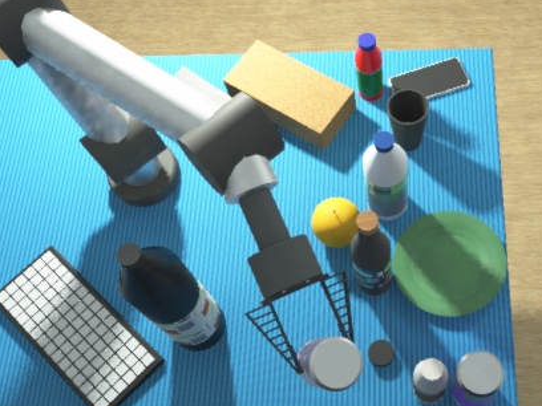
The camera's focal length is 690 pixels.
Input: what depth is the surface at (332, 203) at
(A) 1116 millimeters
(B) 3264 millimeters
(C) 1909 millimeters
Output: (A) 1116 millimeters
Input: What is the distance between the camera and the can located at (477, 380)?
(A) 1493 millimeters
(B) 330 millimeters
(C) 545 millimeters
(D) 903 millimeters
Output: (D) 903 millimeters
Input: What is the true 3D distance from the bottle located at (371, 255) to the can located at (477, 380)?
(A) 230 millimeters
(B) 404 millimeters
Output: (A) 230 millimeters
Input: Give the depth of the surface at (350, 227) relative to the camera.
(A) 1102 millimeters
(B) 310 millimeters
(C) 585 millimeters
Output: (A) 1102 millimeters
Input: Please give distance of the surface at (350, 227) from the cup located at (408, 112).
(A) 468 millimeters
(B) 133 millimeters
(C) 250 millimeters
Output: (C) 250 millimeters
